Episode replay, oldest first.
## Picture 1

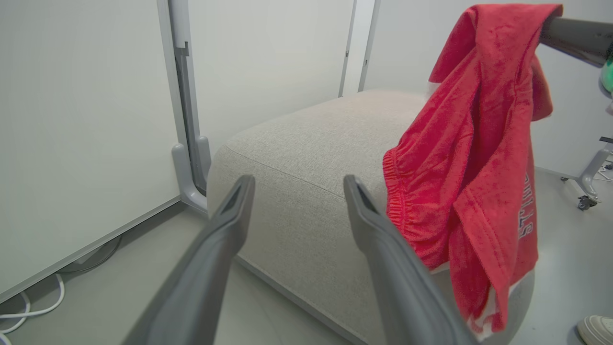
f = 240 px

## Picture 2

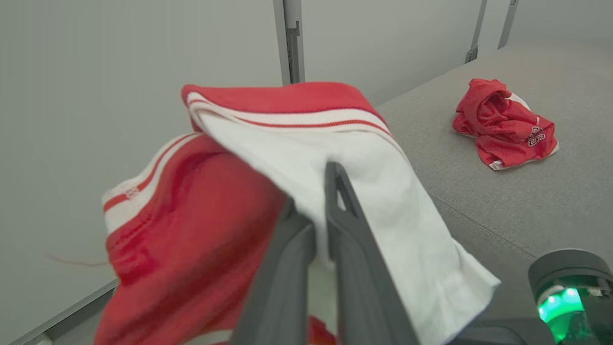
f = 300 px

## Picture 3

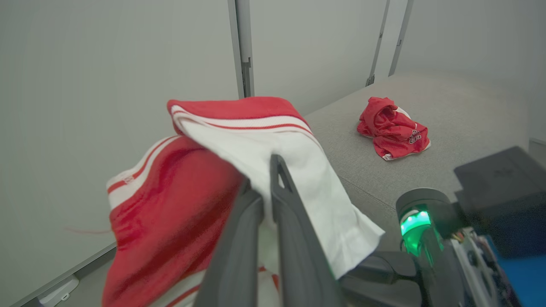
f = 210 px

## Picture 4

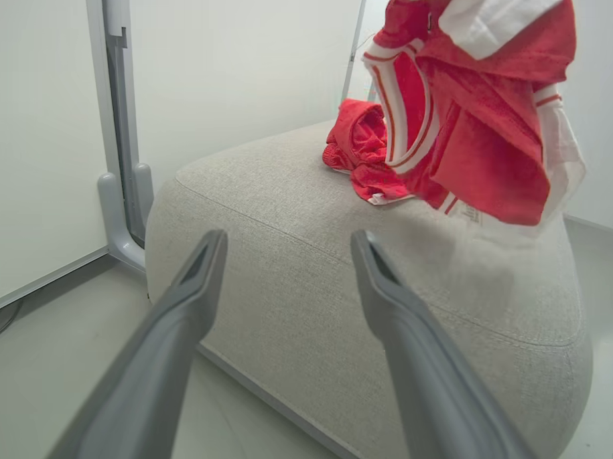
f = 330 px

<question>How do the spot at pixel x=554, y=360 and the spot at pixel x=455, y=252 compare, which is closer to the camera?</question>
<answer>the spot at pixel x=554, y=360</answer>
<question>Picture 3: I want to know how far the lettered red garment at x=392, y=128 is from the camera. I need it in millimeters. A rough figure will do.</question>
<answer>about 464 millimetres</answer>
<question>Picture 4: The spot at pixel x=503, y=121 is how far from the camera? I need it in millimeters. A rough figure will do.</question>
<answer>about 217 millimetres</answer>
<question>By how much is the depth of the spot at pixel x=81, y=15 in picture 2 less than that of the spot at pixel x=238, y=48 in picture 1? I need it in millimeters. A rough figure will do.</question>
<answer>274 millimetres</answer>
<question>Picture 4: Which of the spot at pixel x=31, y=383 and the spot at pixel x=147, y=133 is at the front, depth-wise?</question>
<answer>the spot at pixel x=31, y=383</answer>
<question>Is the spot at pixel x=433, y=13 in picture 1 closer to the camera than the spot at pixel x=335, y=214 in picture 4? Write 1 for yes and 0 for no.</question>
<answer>0</answer>
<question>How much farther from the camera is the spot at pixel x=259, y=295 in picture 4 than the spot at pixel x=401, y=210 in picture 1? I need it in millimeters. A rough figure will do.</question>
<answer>142 millimetres</answer>
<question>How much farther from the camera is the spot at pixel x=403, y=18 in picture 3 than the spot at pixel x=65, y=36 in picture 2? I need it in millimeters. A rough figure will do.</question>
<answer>762 millimetres</answer>
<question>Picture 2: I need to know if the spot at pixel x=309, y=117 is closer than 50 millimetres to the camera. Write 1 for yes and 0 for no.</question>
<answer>0</answer>
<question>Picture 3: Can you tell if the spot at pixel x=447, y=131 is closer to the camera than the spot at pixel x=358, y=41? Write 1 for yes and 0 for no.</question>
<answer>1</answer>
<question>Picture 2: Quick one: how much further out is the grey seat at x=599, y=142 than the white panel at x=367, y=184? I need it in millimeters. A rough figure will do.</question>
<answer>about 342 millimetres</answer>
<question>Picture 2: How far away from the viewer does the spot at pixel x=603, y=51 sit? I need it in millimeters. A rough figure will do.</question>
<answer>about 766 millimetres</answer>
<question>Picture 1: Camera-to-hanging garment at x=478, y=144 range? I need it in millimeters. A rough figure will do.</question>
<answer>about 204 millimetres</answer>
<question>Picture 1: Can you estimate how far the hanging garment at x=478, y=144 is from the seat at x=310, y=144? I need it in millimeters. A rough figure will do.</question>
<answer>about 266 millimetres</answer>
